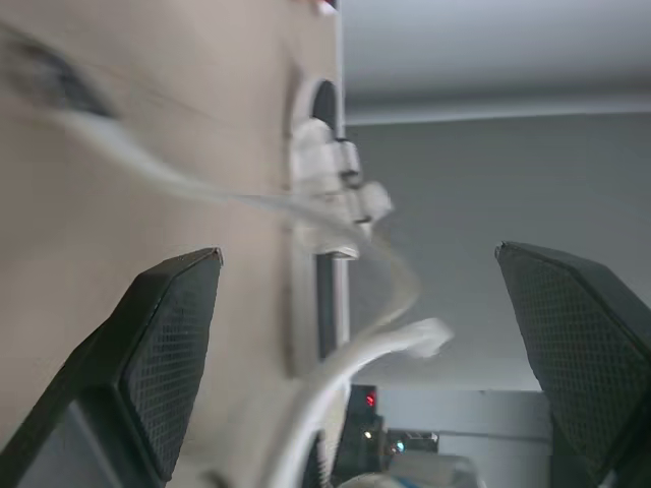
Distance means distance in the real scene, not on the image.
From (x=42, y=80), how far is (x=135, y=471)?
3.68 inches

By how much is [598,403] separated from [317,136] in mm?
277

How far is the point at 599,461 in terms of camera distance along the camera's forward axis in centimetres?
6.5

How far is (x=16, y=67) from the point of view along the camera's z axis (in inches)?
3.61

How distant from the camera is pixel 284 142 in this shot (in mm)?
322

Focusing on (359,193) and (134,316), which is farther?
(359,193)

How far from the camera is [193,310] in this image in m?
0.081

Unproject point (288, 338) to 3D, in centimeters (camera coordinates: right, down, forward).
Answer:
(-2.8, 7.0, 29.6)

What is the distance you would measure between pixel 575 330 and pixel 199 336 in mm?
72

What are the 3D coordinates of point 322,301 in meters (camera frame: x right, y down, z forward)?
(-0.003, 0.048, 0.336)

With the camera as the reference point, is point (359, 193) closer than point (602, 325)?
No

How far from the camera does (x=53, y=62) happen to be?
10.1 centimetres

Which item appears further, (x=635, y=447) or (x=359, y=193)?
(x=359, y=193)

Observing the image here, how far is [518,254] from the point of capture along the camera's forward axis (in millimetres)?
94

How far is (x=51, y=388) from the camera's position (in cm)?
5.7

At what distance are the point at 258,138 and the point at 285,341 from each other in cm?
14.2

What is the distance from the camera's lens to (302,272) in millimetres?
320

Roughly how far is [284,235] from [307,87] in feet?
0.409

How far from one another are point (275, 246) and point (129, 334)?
0.222 m

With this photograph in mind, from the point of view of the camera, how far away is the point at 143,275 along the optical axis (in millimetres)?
74

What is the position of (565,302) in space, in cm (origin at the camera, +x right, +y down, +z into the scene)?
(4.5, 1.1, 7.4)
